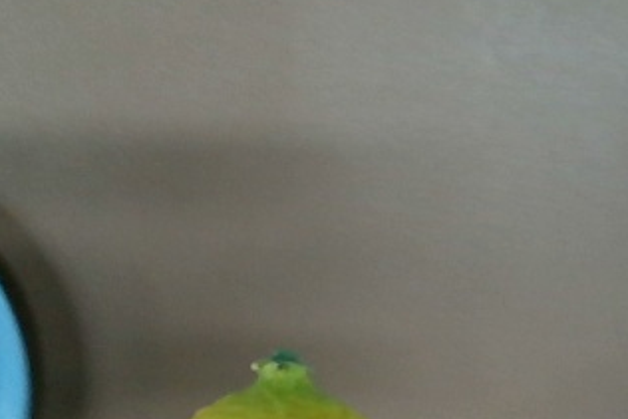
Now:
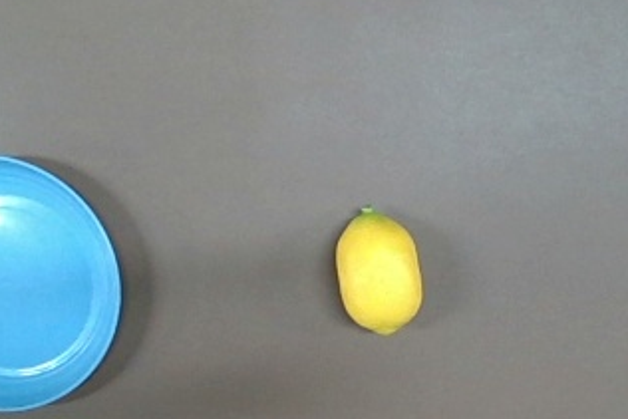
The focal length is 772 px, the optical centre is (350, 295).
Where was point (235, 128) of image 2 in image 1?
[242, 150]
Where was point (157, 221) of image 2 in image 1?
[96, 287]
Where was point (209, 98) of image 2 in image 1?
[203, 94]
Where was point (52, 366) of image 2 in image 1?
out of view
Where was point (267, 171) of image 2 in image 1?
[287, 229]
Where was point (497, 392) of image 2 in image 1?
out of view
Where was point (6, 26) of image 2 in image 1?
out of view
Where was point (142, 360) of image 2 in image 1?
out of view
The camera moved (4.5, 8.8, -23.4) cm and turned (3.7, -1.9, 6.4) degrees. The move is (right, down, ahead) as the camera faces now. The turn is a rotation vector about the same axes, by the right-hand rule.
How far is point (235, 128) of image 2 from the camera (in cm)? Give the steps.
Same point in image 1: (242, 150)
Lens distortion: small
With the camera's turn undone = (242, 150) rotated by (-3.7, 1.9, -6.4) degrees = (256, 213)
Disparity in y = 213 - 128 = 85 px
Pixels from centre = 213 - 295 = -82 px
Depth = (focal length * move down - pixels from centre * move ahead) / disparity = (772 * 8.8 - (-82) * (-23.4)) / 85 = (6793.6 - 1918.8) / 85 = 4874.8 / 85 = 57.4 cm
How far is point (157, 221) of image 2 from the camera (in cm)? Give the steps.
Same point in image 1: (96, 287)
Lens distortion: small
With the camera's turn undone = (96, 287) rotated by (-3.7, 1.9, -6.4) degrees = (127, 363)
Disparity in y = 363 - 221 = 142 px
Pixels from centre = 363 - 295 = 68 px
Depth = (focal length * move down - pixels from centre * move ahead) / disparity = (772 * 8.8 - 68 * (-23.4)) / 142 = (6793.6 - (-1591.2)) / 142 = 8384.8 / 142 = 59.0 cm
